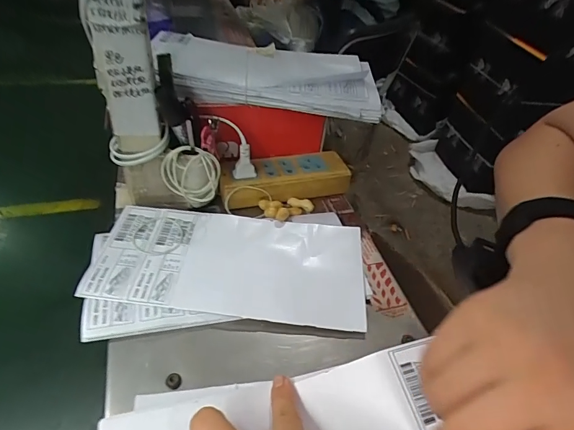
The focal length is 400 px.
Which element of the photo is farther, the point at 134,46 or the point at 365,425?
the point at 134,46

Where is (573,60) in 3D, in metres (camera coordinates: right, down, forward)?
(0.918, -0.496, 1.272)

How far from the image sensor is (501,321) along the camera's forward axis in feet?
0.59

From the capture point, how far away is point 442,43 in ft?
5.62

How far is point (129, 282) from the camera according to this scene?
0.35m

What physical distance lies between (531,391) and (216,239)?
0.978 ft

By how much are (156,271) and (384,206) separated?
1.32m

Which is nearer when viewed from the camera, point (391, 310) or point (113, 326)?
point (113, 326)

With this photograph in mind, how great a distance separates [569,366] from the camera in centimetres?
15.8

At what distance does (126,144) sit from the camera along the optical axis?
1.278 feet

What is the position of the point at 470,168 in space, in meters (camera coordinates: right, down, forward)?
(0.749, -0.188, 1.616)

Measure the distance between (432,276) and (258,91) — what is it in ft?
3.96

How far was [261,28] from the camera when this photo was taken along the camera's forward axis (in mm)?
1044

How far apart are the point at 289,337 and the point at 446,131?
1.72 metres

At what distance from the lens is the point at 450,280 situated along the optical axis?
141.3 centimetres

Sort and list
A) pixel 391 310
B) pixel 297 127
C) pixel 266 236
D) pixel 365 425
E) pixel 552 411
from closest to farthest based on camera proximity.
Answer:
pixel 552 411, pixel 365 425, pixel 391 310, pixel 266 236, pixel 297 127

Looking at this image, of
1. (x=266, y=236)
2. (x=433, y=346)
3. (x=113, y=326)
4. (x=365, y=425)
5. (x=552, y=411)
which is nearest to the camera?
(x=552, y=411)

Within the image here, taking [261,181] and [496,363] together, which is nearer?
[496,363]

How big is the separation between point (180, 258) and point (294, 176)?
0.522 feet

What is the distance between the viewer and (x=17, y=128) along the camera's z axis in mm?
724

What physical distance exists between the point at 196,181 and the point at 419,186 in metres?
1.45

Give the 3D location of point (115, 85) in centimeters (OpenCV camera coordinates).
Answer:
(-15.1, -11.4, 34.8)

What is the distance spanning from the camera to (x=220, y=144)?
0.47 metres
